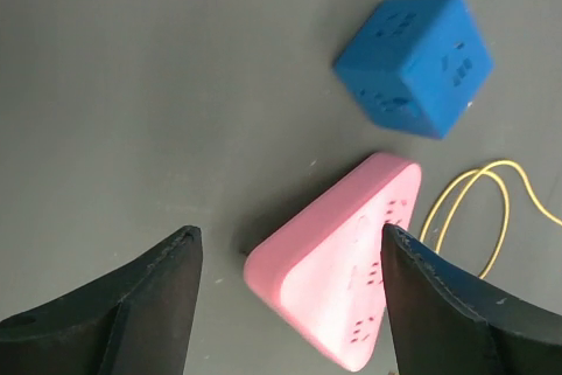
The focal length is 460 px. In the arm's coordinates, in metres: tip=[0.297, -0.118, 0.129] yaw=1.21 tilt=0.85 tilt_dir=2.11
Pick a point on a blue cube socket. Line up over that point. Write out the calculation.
Blue cube socket: pixel (416, 62)
Where the gripper would land: (169, 172)
Offset right in the picture ~ 0.114 m
Offset up in the picture ~ 0.054 m
Picture right, in the arm's axes = (cos(yaw), sin(yaw)) = (cos(1.21), sin(1.21)) = (0.353, 0.936)
Picture up, in the arm's axes = (-sin(yaw), cos(yaw)) = (-0.936, 0.353)
Move = offset right * picture right + offset up * picture up = 0.114 * (0.353, 0.936) + 0.054 * (-0.936, 0.353) = (-0.010, 0.126) m
Goal = tip + move = (0.297, -0.118) + (-0.010, 0.126) = (0.287, 0.008) m
Distance to move = sqrt((-0.010)**2 + 0.126**2) = 0.126 m
Lined up before moving (within 0.02 m)? 0.126 >= 0.02, so no
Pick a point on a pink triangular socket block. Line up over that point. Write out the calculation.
Pink triangular socket block: pixel (316, 270)
Where the gripper would land: (169, 172)
Offset right in the picture ~ 0.064 m
Offset up in the picture ~ -0.057 m
Picture right, in the arm's axes = (cos(yaw), sin(yaw)) = (cos(1.21), sin(1.21)) = (0.353, 0.936)
Picture up, in the arm's axes = (-sin(yaw), cos(yaw)) = (-0.936, 0.353)
Move = offset right * picture right + offset up * picture up = 0.064 * (0.353, 0.936) + (-0.057) * (-0.936, 0.353) = (0.076, 0.040) m
Goal = tip + move = (0.297, -0.118) + (0.076, 0.040) = (0.373, -0.078) m
Distance to move = sqrt(0.076**2 + 0.040**2) = 0.086 m
Lined up before moving (within 0.02 m)? 0.086 >= 0.02, so no
